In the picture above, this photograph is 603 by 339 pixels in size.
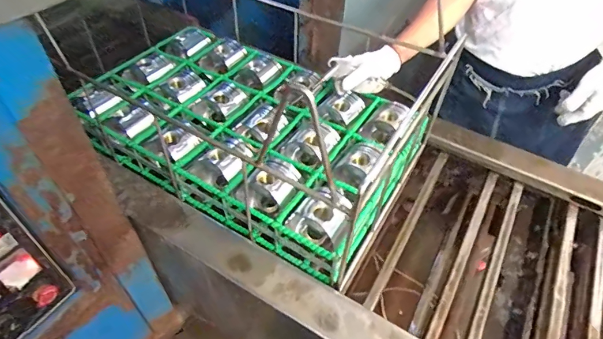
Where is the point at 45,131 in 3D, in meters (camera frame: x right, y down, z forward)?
(-0.372, -0.056, 0.566)

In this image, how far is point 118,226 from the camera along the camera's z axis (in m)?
0.789

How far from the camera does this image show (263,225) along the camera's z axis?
2.653 ft

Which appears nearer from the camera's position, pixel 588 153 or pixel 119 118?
pixel 119 118

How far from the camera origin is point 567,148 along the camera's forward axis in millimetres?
1036

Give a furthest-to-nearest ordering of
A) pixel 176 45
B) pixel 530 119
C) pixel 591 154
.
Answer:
pixel 591 154 > pixel 176 45 > pixel 530 119

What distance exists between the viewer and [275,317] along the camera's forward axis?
4.334ft

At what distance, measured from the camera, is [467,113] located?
1059 millimetres

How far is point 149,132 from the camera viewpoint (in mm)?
883

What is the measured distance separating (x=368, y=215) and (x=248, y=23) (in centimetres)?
70.4

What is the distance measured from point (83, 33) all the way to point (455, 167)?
1.199m

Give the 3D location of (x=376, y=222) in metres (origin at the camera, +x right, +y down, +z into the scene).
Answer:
(0.167, 0.117, 0.868)

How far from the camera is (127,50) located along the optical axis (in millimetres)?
1373

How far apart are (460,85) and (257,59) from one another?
55.4 centimetres

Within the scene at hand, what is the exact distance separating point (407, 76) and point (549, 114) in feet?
1.215

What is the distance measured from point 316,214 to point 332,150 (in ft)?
0.623

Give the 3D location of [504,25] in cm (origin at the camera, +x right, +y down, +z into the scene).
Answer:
(46.5, -33.2, 89.6)

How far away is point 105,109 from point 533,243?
1092 mm

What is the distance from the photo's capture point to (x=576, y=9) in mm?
844

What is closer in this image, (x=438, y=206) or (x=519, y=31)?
(x=519, y=31)

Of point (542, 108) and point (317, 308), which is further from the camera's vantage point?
point (542, 108)

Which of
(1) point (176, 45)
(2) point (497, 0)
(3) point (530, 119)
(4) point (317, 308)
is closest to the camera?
(4) point (317, 308)

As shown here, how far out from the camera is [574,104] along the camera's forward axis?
878mm
